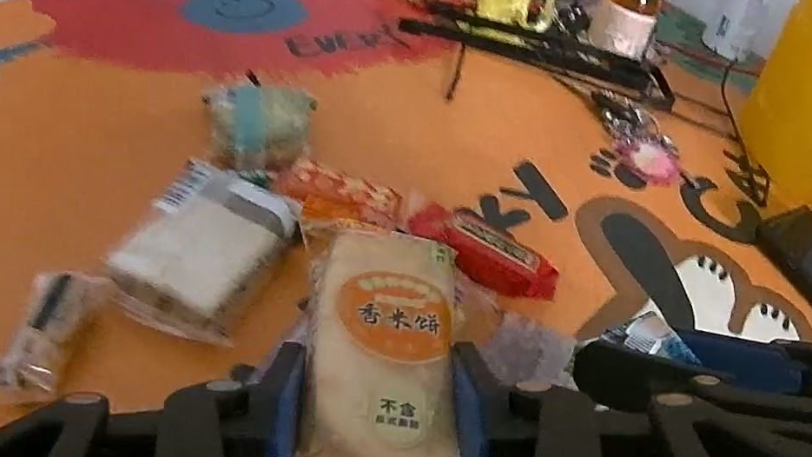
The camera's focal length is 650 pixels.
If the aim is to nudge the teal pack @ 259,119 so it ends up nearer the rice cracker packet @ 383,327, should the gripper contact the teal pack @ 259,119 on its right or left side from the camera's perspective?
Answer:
Left.
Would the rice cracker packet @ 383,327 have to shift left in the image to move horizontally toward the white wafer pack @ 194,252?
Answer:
Yes.
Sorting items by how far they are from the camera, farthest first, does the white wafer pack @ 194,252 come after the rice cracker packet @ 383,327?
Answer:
No.
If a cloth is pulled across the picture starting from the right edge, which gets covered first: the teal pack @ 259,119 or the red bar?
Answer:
The red bar.
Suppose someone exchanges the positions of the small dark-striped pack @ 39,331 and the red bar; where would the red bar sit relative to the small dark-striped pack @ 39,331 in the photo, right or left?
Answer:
Left.
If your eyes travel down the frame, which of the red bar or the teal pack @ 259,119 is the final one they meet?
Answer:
The red bar.
